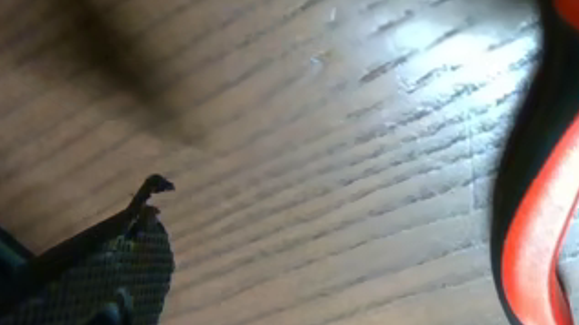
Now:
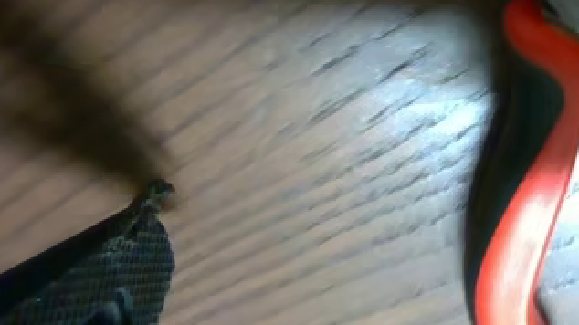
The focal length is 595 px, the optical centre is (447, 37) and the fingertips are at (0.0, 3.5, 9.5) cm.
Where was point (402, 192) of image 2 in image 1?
[439, 153]
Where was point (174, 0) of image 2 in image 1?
out of view
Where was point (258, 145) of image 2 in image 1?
[310, 99]
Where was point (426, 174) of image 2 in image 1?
[464, 137]
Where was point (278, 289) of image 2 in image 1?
[314, 240]
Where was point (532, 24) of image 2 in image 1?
out of view
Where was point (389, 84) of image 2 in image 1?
[440, 48]
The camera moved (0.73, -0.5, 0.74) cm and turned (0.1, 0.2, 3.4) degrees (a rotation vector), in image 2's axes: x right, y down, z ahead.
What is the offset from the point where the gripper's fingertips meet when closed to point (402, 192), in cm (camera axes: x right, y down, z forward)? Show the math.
Match in image 1: (439, 153)
Lens distortion: small
Without the rotation = (439, 153) rotated by (-0.1, -0.2, -3.4) degrees = (444, 154)
Shift in x = 444 - 402 = 42 px
Pixels from centre = 444 - 447 = -3 px
Depth = (focal length * move right - pixels from centre * move ahead) / shift = (595 * 0.73 - (-3) * 0.74) / 42 = (434.35 - (-2.22)) / 42 = 436.57 / 42 = 10.4 cm
Right of the camera = (x - centre x) * depth / focal length = (402 - 447) * 10.4 / 595 = -0.8 cm
Down from the camera = (y - centre y) * depth / focal length = (192 - 37) * 10.4 / 595 = 2.7 cm
From the fingertips = (right, down, depth) - fingertips = (-0.8, 2.7, 10.4) - (0.0, 3.5, 9.5) = (-0.8, -0.8, 0.9) cm
Between the fingers? maybe
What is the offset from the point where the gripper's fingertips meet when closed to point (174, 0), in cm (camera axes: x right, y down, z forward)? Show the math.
Match in image 1: out of view, so can't triangulate
Depth by eye: about 8.5 cm
Right of the camera = (x - centre x) * depth / focal length = (174 - 447) * 8.5 / 595 = -3.9 cm
Down from the camera = (y - centre y) * depth / focal length = (0 - 37) * 8.5 / 595 = -0.5 cm
From the fingertips = (right, down, depth) - fingertips = (-3.9, -0.5, 8.5) - (0.0, 3.5, 9.5) = (-3.9, -4.0, -1.0) cm
Between the fingers? no
